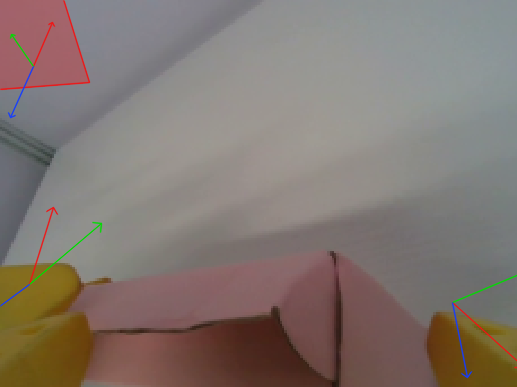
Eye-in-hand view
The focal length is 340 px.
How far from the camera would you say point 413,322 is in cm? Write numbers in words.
fifteen centimetres

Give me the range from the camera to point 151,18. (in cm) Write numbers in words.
fifty-six centimetres

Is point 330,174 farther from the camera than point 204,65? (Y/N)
N

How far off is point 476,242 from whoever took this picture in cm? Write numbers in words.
seventeen centimetres

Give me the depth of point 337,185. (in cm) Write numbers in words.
twenty-five centimetres

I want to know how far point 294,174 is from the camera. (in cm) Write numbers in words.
twenty-eight centimetres

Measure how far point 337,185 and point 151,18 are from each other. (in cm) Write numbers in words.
forty-eight centimetres

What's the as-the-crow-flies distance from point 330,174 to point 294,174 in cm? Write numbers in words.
three centimetres

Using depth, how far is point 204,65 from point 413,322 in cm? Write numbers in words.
forty-four centimetres

